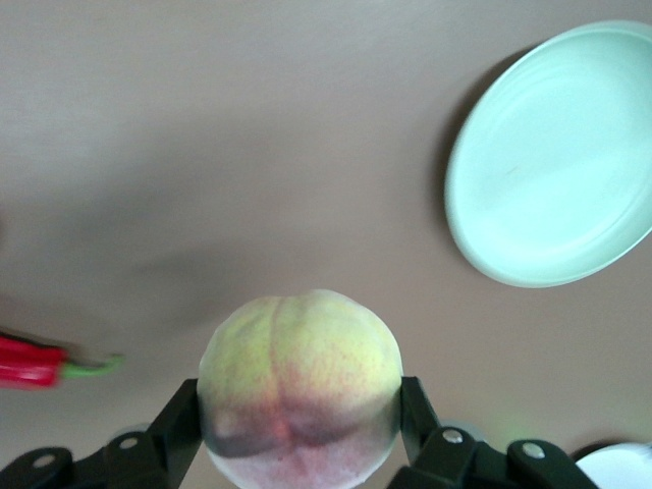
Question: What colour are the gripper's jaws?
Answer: Black

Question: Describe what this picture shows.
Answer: A black gripper is around a peach above a plain greyish surface, with a pale mint-green dish at the upper right and part of a red pepper at the left.

Question: How much more remote from the camera is the point at (609, 307) than the point at (194, 435)?
Answer: around 30.0 centimeters

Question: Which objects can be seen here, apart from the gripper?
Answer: A peach, a pale green dish, a red pepper with a green stem, and part of a white object at the lower right.

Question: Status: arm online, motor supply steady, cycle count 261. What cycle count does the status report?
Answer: 261

